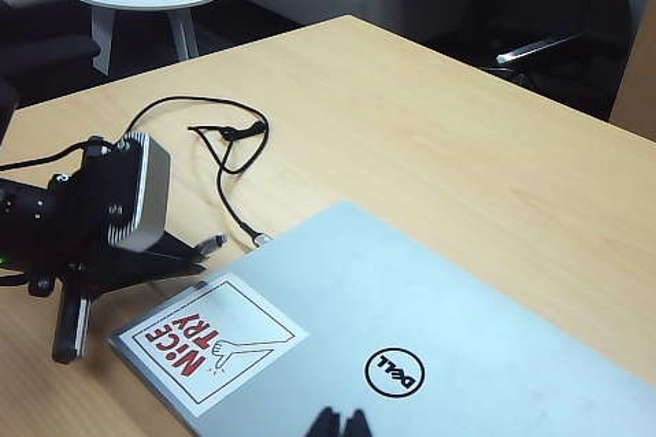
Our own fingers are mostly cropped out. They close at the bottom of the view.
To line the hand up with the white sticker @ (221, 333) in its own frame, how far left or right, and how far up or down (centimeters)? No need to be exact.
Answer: 12 cm to the left / 23 cm down.
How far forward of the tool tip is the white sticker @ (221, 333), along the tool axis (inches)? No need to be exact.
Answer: 10 in.
